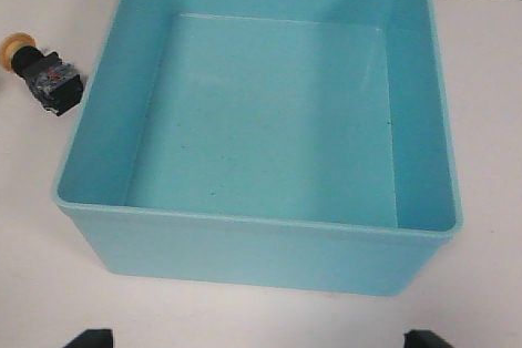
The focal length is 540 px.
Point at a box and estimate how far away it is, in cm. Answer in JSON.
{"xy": [262, 140], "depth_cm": 46.9}
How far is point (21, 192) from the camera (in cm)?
43.7
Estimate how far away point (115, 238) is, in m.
0.35
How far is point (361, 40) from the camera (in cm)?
53.4
